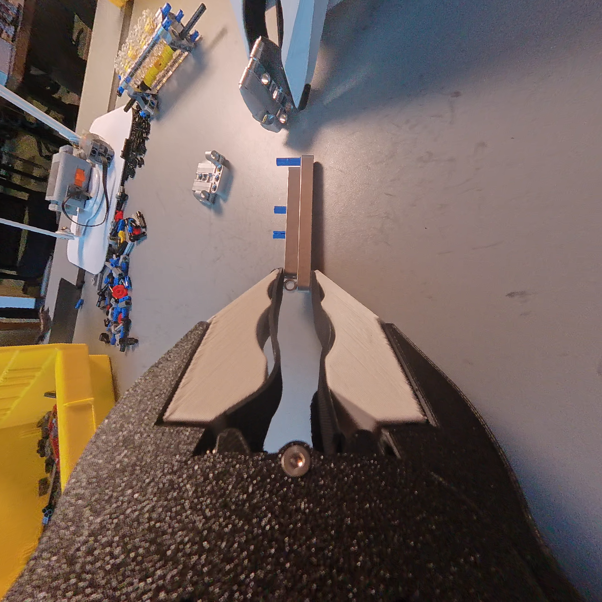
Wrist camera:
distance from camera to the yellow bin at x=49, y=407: 14.9 inches.
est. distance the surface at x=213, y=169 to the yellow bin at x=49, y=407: 17.3 inches.
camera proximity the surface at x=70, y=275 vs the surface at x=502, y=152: The surface at x=502, y=152.
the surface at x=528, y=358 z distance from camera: 3.9 inches.
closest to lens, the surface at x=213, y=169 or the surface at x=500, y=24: The surface at x=500, y=24.
